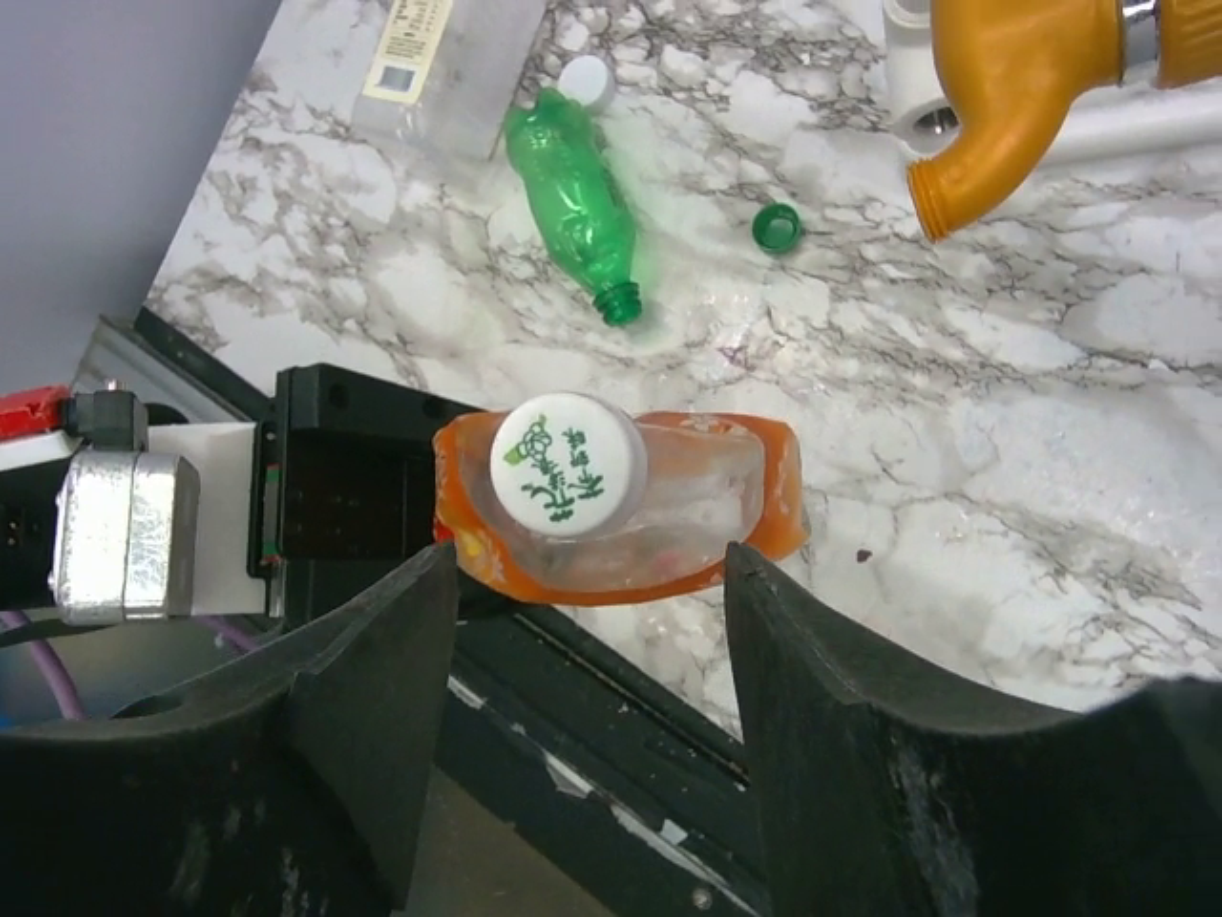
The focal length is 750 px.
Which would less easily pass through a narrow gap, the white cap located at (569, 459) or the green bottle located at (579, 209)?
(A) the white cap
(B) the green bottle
B
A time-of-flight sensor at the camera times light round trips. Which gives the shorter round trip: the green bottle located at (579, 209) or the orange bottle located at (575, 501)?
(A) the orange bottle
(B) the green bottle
A
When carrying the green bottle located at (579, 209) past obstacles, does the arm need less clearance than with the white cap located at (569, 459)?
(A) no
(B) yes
A
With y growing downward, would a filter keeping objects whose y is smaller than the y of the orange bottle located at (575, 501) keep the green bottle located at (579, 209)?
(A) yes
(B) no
A
